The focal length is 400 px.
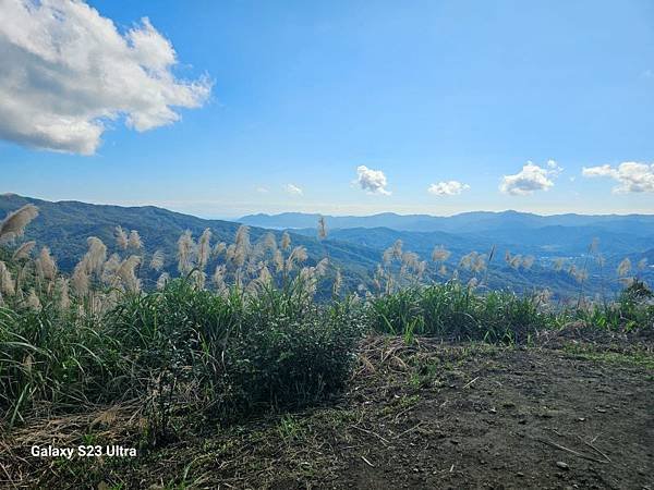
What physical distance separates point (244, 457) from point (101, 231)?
50.7m

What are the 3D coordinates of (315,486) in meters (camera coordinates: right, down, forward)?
(-0.07, 1.42, 2.38)

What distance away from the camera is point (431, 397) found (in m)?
3.52

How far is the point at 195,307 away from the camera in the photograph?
466 cm

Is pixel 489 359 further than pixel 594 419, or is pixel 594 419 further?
pixel 489 359

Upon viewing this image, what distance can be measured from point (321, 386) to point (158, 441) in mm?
1373

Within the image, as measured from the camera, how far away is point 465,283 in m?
7.72

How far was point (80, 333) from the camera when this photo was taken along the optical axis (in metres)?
4.00

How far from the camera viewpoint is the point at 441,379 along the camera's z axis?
155 inches

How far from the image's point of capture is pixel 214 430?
3191 millimetres

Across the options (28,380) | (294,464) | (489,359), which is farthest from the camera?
(489,359)

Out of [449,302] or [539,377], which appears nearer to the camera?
[539,377]

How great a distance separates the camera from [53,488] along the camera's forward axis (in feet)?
8.63

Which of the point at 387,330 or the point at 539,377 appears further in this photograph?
the point at 387,330

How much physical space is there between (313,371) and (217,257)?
4.07 m

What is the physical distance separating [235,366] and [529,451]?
2286 millimetres

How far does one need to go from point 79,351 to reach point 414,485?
10.8 ft

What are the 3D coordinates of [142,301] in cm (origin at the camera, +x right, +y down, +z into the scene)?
(-208, 63, 456)

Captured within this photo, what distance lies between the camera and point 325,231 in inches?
287

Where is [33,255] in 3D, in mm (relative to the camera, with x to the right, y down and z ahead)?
(-4250, 150, 5855)

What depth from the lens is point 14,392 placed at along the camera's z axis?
350 cm

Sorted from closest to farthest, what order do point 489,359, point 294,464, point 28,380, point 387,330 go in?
point 294,464 < point 28,380 < point 489,359 < point 387,330

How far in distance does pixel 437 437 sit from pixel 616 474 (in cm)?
102
